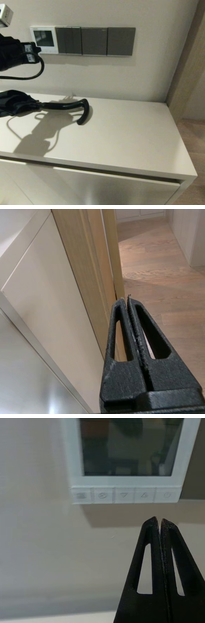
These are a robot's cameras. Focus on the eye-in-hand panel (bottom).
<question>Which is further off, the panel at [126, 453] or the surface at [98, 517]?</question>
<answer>The surface at [98, 517] is further.</answer>
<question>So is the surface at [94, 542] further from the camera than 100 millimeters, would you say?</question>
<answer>yes</answer>
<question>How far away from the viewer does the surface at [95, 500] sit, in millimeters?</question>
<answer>About 182 millimeters.</answer>
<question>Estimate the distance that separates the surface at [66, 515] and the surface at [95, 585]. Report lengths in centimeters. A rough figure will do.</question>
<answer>Close to 12 centimeters.</answer>
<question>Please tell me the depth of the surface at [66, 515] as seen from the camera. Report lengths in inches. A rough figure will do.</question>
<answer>Roughly 9 inches from the viewpoint.</answer>
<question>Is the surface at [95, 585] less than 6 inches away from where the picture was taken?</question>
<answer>no</answer>
